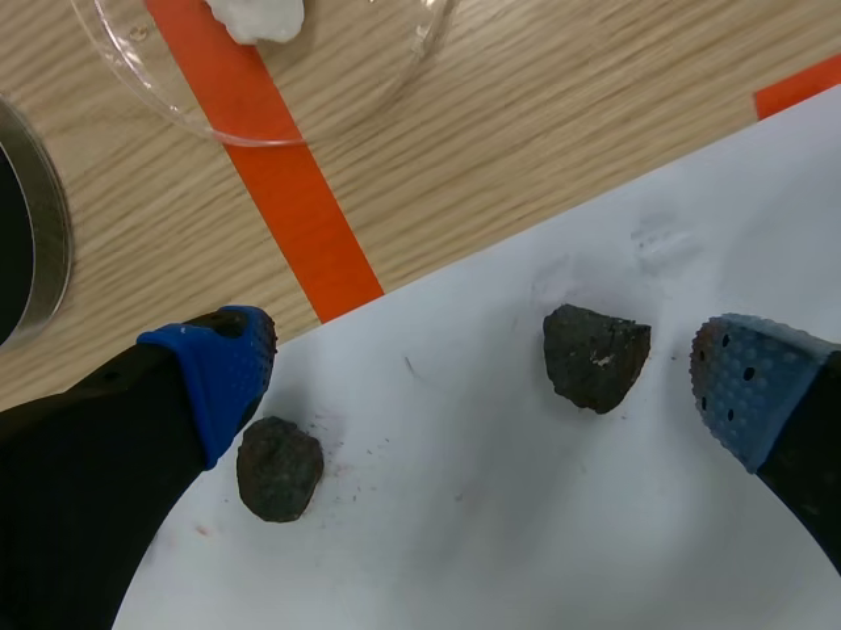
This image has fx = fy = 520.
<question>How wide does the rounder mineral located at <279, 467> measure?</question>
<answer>2.3 cm.</answer>
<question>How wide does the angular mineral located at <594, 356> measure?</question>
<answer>2.3 cm.</answer>
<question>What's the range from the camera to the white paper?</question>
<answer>15.1 cm.</answer>
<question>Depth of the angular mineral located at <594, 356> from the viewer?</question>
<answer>11.6 cm.</answer>
